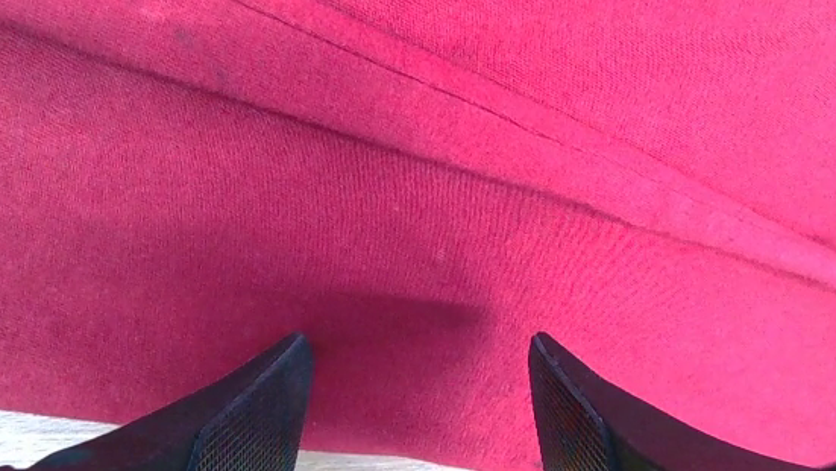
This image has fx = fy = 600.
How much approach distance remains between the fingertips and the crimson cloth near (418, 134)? Approx. 3.5cm
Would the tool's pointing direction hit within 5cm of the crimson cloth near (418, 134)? Yes
